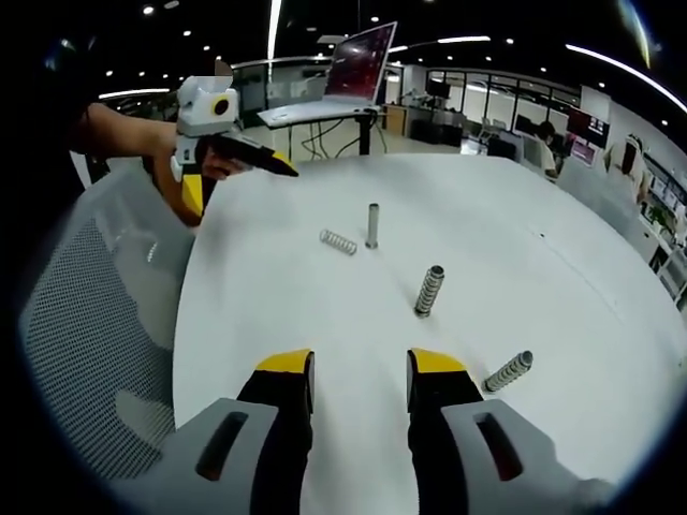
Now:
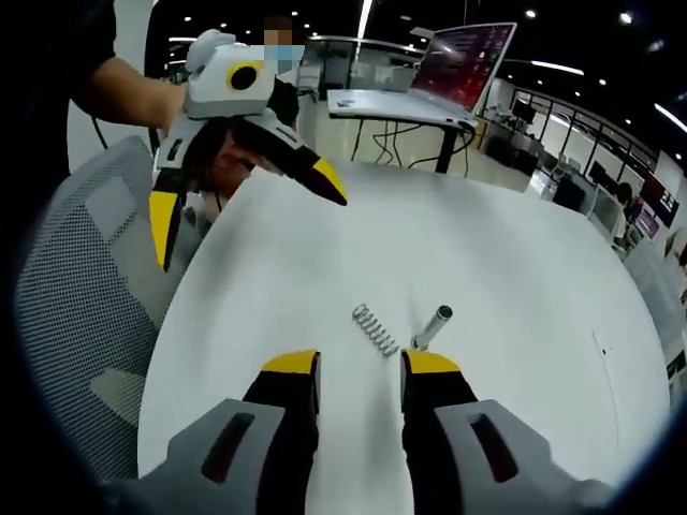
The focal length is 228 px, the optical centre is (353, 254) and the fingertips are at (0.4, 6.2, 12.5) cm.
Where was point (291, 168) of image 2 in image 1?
[257, 161]
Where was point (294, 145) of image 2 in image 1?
[257, 146]
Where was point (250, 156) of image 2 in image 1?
[224, 163]
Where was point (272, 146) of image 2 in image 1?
[241, 150]
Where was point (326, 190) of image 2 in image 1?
[286, 170]
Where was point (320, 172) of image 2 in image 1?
[278, 158]
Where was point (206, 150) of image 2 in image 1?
[198, 160]
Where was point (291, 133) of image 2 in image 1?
[253, 140]
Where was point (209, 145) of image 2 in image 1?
[199, 157]
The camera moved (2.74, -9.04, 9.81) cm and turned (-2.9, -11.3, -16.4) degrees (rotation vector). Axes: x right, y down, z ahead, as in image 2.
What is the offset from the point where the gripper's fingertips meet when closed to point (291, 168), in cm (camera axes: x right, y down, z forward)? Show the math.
Same point in image 1: (257, 161)
Lens distortion: too large to triangulate
Depth by eye ≈ 19.2 cm
Right of the camera ≈ -5.6 cm
Down from the camera ≈ -7.8 cm
From the fingertips = (right, down, depth) - fingertips = (-5.6, -7.8, 19.2) - (0.4, 6.2, 12.5) = (-6.0, -14.0, 6.7) cm
Is that point where the fingertips would close? no
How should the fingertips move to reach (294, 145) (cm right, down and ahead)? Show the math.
Same point in image 1: (257, 146)
Lens distortion: too large to triangulate
Depth by eye ≈ 18.7 cm
Right of the camera ≈ -5.4 cm
Down from the camera ≈ -10.0 cm
From the fingertips = (right, down, depth) - fingertips = (-5.4, -10.0, 18.7) - (0.4, 6.2, 12.5) = (-5.8, -16.2, 6.2) cm
Is that point where the fingertips would close? no
